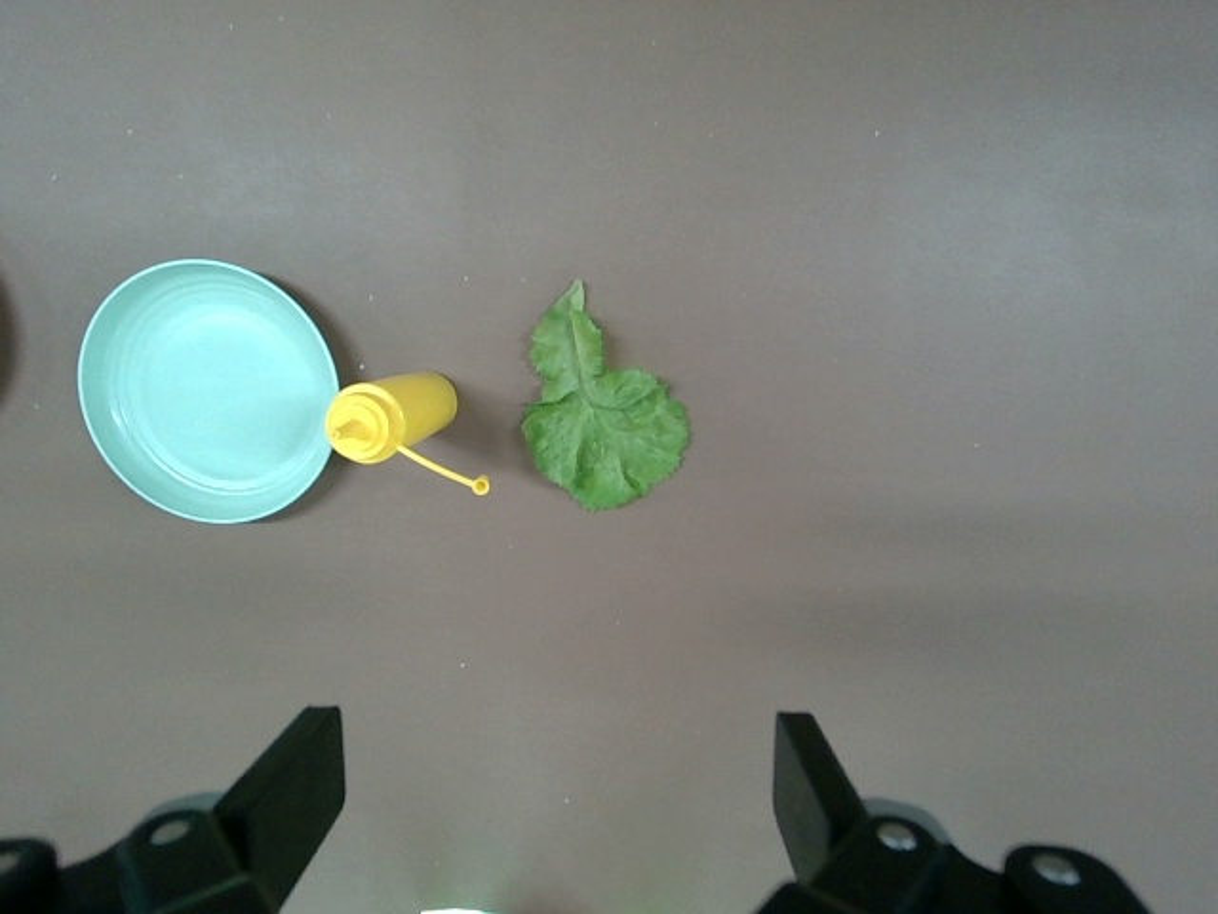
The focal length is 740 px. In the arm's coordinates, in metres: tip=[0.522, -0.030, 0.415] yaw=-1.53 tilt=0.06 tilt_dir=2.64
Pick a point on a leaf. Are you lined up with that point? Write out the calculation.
Leaf: at (606, 433)
Going straight down, the gripper lands at: (609, 451)
Error right in the picture ≈ -0.002 m
Error up in the picture ≈ 0.014 m
Picture right, in the arm's axes = (cos(yaw), sin(yaw)) = (cos(-1.53), sin(-1.53)) = (0.041, -0.999)
Picture up, in the arm's axes = (-sin(yaw), cos(yaw)) = (0.999, 0.041)
Move = error right × picture right + error up × picture up = -0.002 × (0.041, -0.999) + 0.014 × (0.999, 0.041) = (0.014, 0.003) m
New position = tip + move = (0.522, -0.030) + (0.014, 0.003) = (0.536, -0.027) m
Length of the move = √(0.014² + 0.003²) = 0.014 m
Lined up (within 0.02 m)? 0.014 < 0.02, so yes
